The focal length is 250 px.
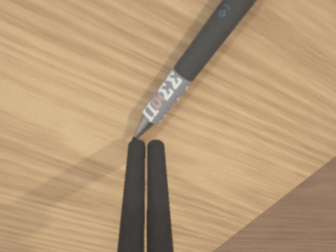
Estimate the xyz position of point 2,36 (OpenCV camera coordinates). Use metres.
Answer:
(-0.066, -0.035, 0.093)

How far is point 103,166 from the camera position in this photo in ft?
0.465

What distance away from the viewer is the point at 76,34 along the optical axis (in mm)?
95

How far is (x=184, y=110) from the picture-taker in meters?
0.122

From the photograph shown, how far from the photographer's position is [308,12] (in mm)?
99

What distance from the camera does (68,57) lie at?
101mm

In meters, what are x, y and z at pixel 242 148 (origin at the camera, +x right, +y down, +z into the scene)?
(0.040, 0.012, 0.141)

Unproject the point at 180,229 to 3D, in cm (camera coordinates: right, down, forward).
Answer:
(0.8, 7.3, 18.6)

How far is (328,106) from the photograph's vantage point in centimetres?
12.8

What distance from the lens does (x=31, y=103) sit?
11.3 centimetres

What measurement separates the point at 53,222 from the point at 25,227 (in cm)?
2.2

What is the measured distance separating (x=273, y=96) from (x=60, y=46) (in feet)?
0.319

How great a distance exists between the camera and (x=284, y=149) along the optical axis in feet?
0.471

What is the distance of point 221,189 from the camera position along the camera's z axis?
0.161 metres
